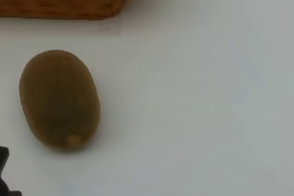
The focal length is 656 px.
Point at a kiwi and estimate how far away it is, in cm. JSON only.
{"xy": [59, 100], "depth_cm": 44.4}
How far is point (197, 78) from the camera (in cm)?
51.5
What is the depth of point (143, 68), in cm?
52.4
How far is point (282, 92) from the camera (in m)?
0.504
